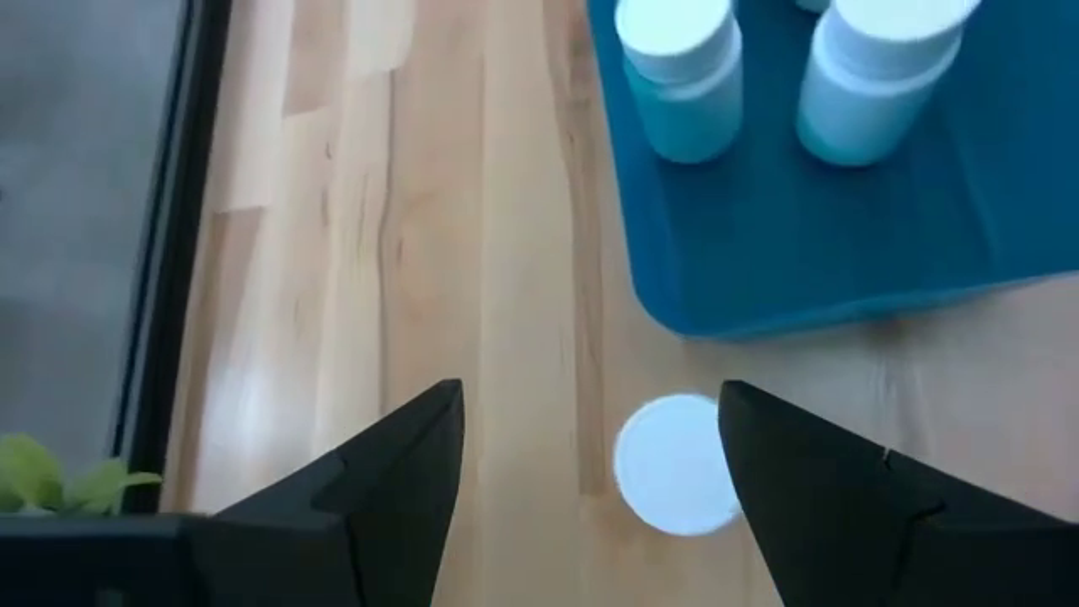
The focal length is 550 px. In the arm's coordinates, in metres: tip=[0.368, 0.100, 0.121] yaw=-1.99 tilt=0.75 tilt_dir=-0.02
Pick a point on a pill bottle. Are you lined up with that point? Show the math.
Pill bottle: at (678, 464)
Spot straight below the gripper: (638, 428)
Offset right in the picture ≈ 0.010 m
Offset up in the picture ≈ -0.010 m
Picture right, in the arm's axes = (cos(yaw), sin(yaw)) = (cos(-1.99), sin(-1.99)) = (-0.407, -0.913)
Picture up, in the arm's axes = (-sin(yaw), cos(yaw)) = (0.913, -0.407)
Move = offset right × picture right + offset up × picture up = 0.010 × (-0.407, -0.913) + (-0.010) × (0.913, -0.407) = (-0.013, -0.005) m
Goal = tip + move = (0.368, 0.100) + (-0.013, -0.005) = (0.355, 0.095) m
Length of the move = √((-0.013)² + (-0.005)²) = 0.014 m
Lined up (within 0.02 m)? 0.014 < 0.02, so yes
